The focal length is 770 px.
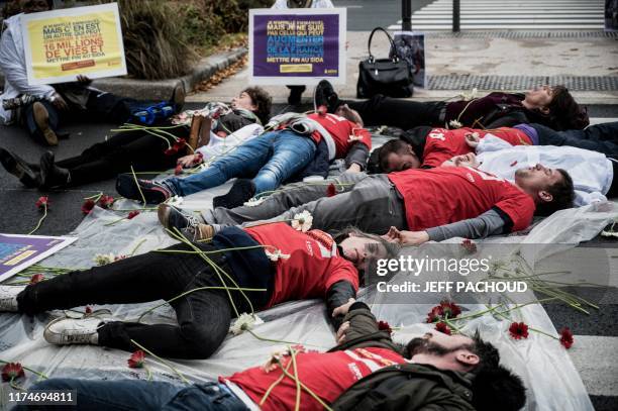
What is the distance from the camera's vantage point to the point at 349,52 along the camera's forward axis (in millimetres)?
10875

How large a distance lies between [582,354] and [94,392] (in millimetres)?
2300

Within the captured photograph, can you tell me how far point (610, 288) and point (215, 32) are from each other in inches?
335

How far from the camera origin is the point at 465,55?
34.5 feet

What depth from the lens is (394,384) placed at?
2.95 meters

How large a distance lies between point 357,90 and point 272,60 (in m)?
0.99

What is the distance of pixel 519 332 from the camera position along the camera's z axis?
3.87 metres

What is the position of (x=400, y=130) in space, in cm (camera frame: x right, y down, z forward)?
(86, -70, 725)

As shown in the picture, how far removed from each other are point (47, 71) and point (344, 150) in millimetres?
3357

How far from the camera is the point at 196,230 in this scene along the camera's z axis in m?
4.62

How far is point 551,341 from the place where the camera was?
3.87 m

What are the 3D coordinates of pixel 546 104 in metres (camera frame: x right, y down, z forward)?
(2.07, -0.88, 6.70)

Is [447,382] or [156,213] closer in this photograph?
[447,382]

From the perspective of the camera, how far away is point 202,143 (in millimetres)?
6648

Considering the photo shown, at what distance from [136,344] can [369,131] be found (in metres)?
4.02

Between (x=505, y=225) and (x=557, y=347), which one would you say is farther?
(x=505, y=225)

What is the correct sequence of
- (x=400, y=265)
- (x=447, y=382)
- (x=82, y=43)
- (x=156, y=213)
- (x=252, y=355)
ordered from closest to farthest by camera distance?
1. (x=447, y=382)
2. (x=252, y=355)
3. (x=400, y=265)
4. (x=156, y=213)
5. (x=82, y=43)

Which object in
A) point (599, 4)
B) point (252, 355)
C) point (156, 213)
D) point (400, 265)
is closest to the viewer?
point (252, 355)

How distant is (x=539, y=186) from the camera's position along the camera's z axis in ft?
17.1

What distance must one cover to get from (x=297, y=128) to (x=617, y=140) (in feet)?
8.74

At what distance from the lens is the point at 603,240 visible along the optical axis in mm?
5070

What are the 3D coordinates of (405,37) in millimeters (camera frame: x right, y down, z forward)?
(1085, -1886, 8664)

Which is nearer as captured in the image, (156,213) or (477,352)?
(477,352)
